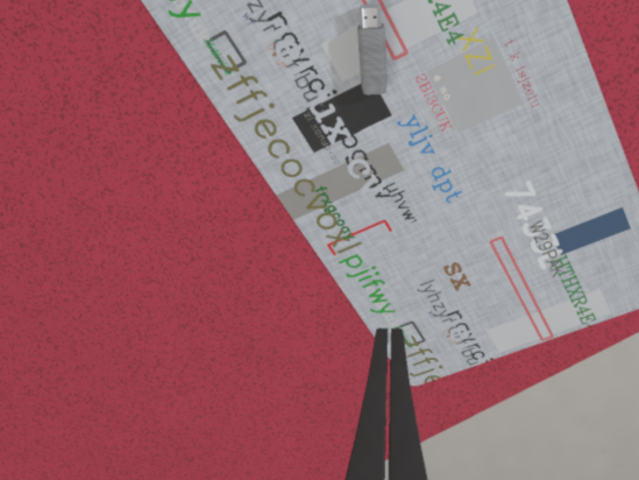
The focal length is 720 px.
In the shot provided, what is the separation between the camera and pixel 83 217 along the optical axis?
1.580 ft

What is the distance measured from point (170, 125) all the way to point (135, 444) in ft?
0.97

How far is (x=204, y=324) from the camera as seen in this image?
1.716ft

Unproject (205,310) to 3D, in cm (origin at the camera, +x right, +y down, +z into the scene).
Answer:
(-8.0, 5.0, 51.6)

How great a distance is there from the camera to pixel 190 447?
0.60 metres

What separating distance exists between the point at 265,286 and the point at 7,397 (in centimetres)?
24.5

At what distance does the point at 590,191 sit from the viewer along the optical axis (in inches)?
16.89

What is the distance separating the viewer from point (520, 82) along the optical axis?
396 mm

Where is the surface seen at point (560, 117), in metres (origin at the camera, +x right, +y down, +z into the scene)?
(0.139, -0.071, 0.405)

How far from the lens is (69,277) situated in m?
0.51

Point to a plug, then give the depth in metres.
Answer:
(373, 50), 0.385 metres

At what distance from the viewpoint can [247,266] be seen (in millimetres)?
490

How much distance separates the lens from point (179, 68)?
1.367 ft
